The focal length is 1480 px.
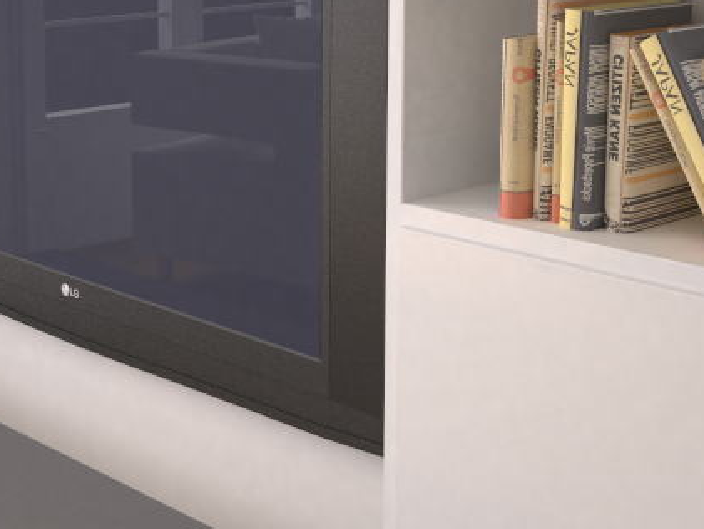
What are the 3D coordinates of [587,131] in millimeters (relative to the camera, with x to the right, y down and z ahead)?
(282, -161, 1816)

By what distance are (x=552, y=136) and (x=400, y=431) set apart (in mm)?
452

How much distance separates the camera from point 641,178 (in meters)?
1.84

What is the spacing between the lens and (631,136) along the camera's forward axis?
1.81 metres

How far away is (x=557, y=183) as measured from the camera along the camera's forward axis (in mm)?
1873

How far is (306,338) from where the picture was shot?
2.46m

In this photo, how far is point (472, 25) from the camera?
79.6 inches

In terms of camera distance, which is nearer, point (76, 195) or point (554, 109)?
point (554, 109)

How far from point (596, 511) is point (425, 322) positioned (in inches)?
12.4

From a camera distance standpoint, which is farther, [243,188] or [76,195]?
[76,195]

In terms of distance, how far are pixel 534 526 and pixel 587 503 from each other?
93mm

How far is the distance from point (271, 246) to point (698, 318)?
942mm

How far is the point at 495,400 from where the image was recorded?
6.27 ft

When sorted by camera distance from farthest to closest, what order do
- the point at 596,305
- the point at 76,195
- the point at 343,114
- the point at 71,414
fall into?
the point at 71,414
the point at 76,195
the point at 343,114
the point at 596,305

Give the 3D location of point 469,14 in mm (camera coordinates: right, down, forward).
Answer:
(159, -339, 2015)

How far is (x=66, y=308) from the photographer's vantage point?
2.95 m

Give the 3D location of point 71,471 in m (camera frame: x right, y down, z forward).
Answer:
(-0.48, 0.36, 2.58)

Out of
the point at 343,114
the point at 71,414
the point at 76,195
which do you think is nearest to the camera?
the point at 343,114

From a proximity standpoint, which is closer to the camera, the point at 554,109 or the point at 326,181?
the point at 554,109

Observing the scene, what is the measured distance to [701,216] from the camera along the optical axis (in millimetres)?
1933

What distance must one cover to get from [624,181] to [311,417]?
860mm

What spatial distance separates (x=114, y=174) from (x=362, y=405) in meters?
0.69

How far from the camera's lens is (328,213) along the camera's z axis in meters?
2.37
